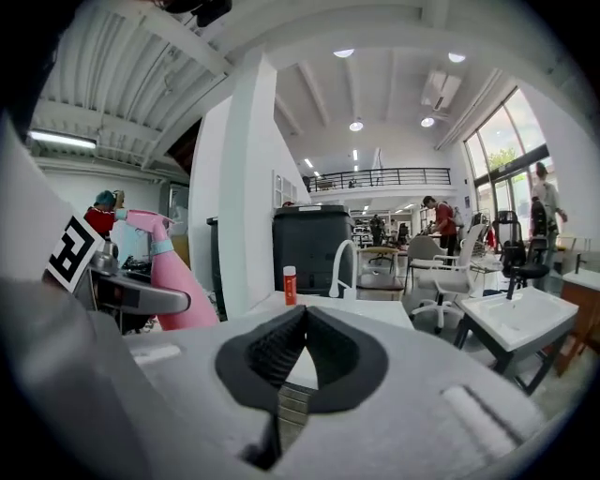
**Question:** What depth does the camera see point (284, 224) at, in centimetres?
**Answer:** ~90.9 cm

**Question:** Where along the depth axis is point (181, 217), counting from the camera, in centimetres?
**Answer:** ~170.3 cm

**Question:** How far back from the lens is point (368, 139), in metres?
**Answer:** ~4.702 m

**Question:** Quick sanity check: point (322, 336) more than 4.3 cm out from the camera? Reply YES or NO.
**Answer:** YES

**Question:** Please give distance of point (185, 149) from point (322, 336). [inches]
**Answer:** ~118.0 in

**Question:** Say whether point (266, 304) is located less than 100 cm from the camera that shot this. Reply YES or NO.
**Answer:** YES

